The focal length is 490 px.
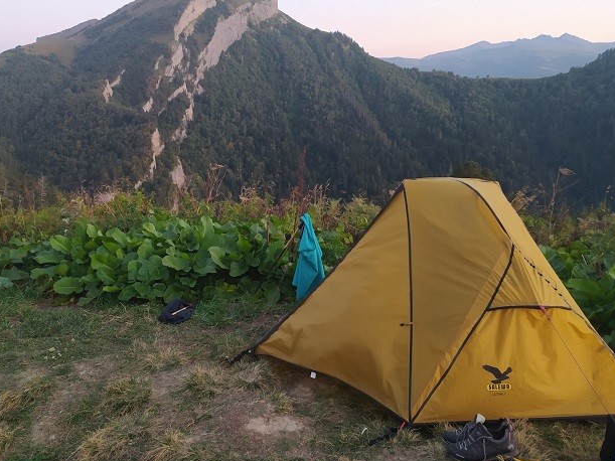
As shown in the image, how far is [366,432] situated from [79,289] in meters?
3.54

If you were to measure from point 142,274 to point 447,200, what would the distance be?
10.7ft

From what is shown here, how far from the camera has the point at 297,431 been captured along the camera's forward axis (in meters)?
3.16

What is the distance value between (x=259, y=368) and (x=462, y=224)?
1.85 meters

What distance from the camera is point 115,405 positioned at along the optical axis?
3.35m

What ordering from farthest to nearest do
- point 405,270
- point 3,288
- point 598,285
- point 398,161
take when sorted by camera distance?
point 398,161, point 3,288, point 598,285, point 405,270

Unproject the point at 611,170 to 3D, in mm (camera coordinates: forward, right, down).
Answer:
(70567, 42083, -8451)

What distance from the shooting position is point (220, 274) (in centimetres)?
540

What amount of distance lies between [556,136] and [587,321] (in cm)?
8725

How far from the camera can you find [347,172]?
73.6 metres

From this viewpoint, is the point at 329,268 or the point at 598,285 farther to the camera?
the point at 329,268

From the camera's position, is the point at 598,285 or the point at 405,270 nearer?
the point at 405,270

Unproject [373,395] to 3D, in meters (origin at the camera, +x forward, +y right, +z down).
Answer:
(3.40, 0.44, 1.11)

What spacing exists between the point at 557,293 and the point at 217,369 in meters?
2.49

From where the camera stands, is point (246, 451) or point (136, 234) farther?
point (136, 234)

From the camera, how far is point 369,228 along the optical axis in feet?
13.0

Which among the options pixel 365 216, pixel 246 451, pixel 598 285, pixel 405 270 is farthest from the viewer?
pixel 365 216

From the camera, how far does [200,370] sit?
369 cm

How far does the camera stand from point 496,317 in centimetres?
329

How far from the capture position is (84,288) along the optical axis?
205 inches

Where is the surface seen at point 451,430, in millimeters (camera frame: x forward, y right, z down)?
(3073, 859, 1199)

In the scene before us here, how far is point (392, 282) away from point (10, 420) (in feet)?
9.20

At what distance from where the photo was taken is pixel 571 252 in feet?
18.5
